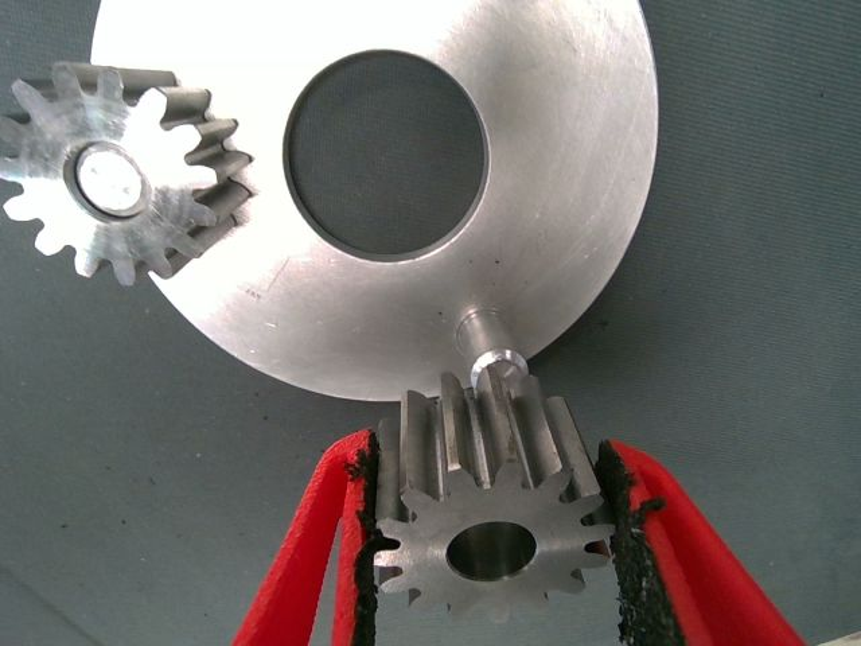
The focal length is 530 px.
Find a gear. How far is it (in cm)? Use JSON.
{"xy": [124, 168], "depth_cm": 9.8}
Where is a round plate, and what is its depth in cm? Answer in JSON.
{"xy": [337, 322], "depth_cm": 14.4}
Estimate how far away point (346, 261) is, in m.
0.137
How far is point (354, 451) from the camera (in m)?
0.085
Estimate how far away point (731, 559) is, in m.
0.066
